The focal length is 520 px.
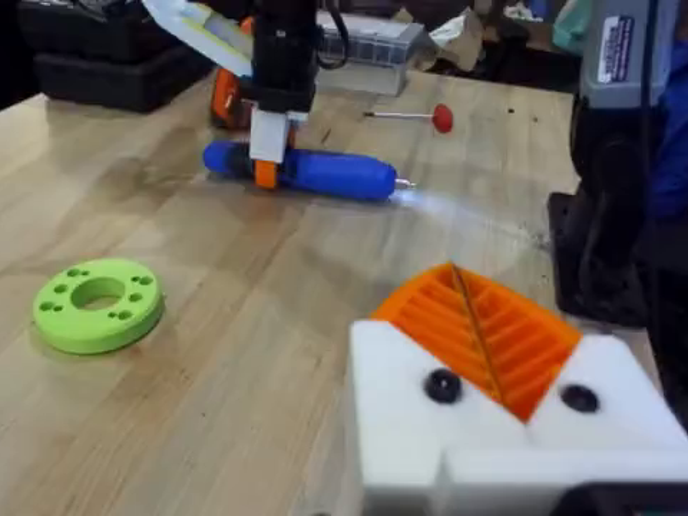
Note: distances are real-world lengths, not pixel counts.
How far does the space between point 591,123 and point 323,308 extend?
25.2 cm

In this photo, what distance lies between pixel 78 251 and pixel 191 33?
0.22m

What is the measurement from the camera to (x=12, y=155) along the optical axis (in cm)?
58.2

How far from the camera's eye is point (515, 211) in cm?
56.4

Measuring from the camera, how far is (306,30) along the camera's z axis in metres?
0.45

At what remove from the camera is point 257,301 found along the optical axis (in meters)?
0.42

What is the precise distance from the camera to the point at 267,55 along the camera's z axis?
45.6 cm

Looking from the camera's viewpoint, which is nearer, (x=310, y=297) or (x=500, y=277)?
(x=310, y=297)

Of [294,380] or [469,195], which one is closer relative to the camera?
[294,380]

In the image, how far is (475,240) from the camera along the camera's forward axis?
514 millimetres

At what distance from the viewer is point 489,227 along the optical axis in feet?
1.75

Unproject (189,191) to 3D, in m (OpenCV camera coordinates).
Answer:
(-0.163, -0.070, 0.546)

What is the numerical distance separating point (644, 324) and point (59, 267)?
19.00 inches

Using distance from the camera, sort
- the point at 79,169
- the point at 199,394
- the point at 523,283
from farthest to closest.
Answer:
the point at 79,169, the point at 523,283, the point at 199,394

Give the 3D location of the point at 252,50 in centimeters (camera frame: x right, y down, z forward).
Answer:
(-8.1, -18.4, 46.3)

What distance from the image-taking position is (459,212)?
55.3 cm

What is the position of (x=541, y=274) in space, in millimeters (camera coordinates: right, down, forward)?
(177, 15, 477)

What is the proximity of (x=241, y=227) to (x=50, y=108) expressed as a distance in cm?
39.3

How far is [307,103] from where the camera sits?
18.99 inches

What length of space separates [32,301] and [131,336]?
98 mm

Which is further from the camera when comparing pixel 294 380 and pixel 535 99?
pixel 535 99

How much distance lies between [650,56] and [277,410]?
35.1 centimetres

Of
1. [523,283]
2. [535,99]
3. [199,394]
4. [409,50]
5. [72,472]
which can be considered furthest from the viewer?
[535,99]
